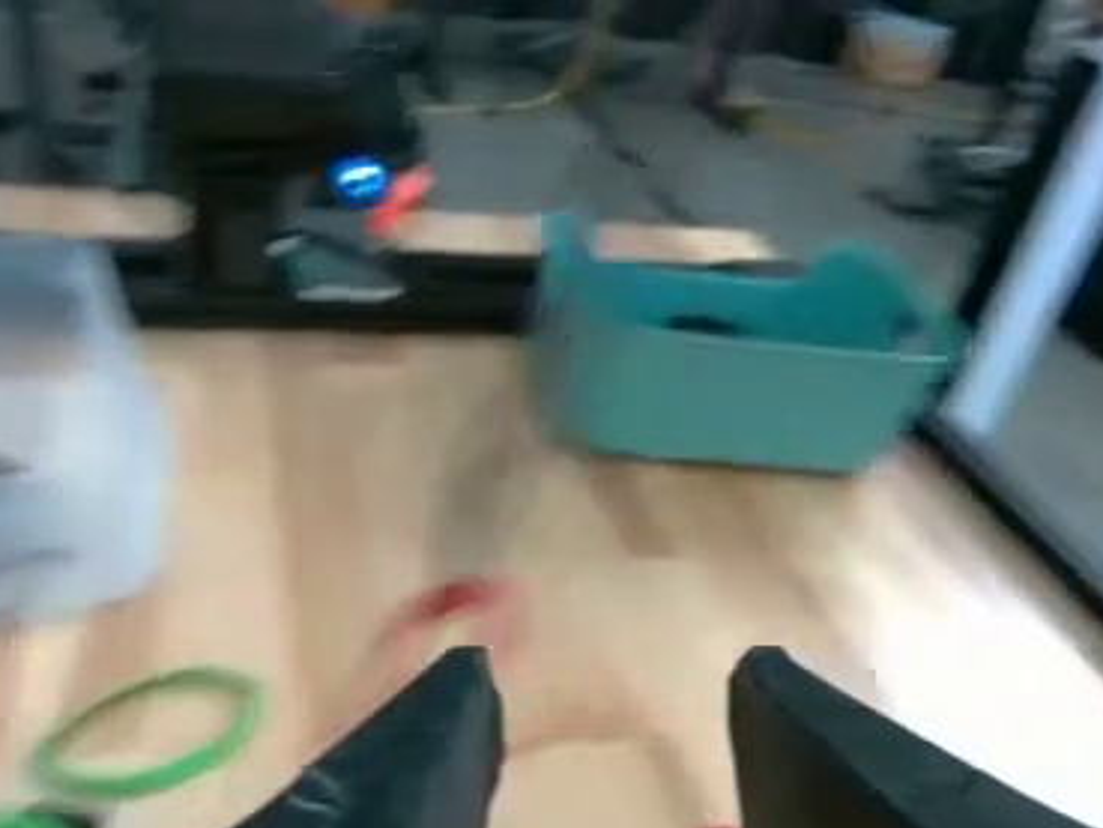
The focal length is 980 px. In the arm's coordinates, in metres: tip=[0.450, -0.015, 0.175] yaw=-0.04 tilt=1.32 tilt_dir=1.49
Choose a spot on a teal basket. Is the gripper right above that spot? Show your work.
Teal basket: pixel (703, 369)
Spot straight below the gripper: below the picture
Error right in the picture ≈ 0.084 m
Error up in the picture ≈ 0.330 m
Picture right, in the arm's axes = (cos(yaw), sin(yaw)) = (cos(-0.04), sin(-0.04)) = (0.999, -0.040)
Picture up, in the arm's axes = (-sin(yaw), cos(yaw)) = (0.040, 0.999)
Move = error right × picture right + error up × picture up = 0.084 × (0.999, -0.040) + 0.330 × (0.040, 0.999) = (0.097, 0.326) m
Goal = tip + move = (0.450, -0.015) + (0.097, 0.326) = (0.547, 0.311) m
Distance to move = √(0.097² + 0.326²) = 0.340 m
Lined up (within 0.02 m)? 0.340 ≥ 0.02, so no
